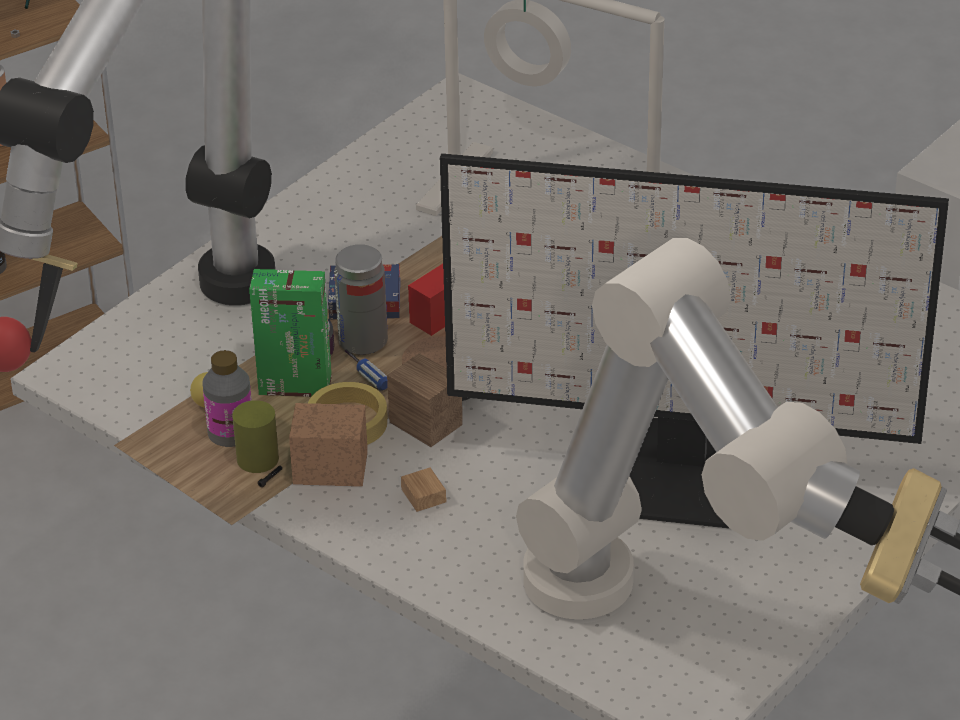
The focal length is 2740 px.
Depth of the point at (3, 389) from the viewer? Use metres. No need to be exact. Tell me briefly.
Maybe 4.6 meters.
The screwdriver at (370, 372) and the point at (625, 527): distance? Use metres. No need to be exact. Tell me briefly.
About 0.5 meters.
the depth at the box at (328, 444)? Use metres. No need to be exact. Answer in a sentence.
The camera is 3.1 meters from the box at (328, 444).
Estimate, in the real 3D scene, the distance from the cylinder at (255, 436) to the box at (328, 444). Use metres. No need to be exact. Tell me briefly.
roughly 0.1 meters
Quick check: how far is the point at (230, 9) from the point at (522, 521)? Use metres. No need to be exact. Tell me briefly.
About 0.7 meters.
So how far away from us is the screwdriver at (370, 372) in this picture? Use metres. No need to be exact. Tell me briefly.
3.3 meters, roughly.
Let me know the depth of the point at (55, 168). Use metres. No need to be exact. Tell me briefly.
2.9 meters.
